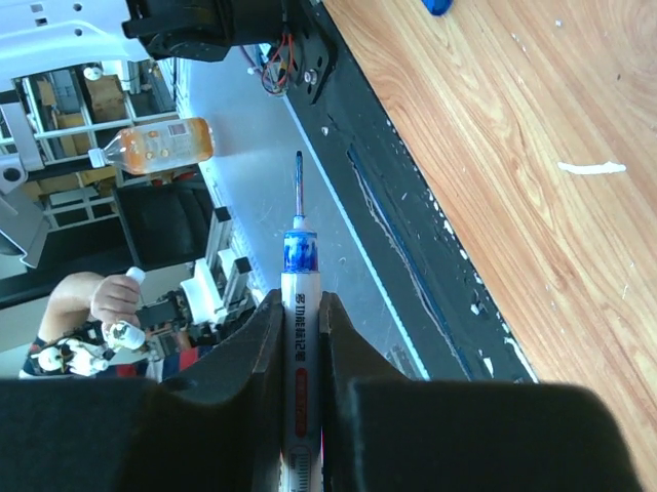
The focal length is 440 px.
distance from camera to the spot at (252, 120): 0.604 metres.
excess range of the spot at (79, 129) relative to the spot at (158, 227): 1.431 metres.
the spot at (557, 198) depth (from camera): 0.244 metres.
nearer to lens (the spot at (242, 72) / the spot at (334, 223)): The spot at (334, 223).
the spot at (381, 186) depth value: 0.388 metres.
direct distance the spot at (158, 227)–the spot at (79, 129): 2.133 metres.
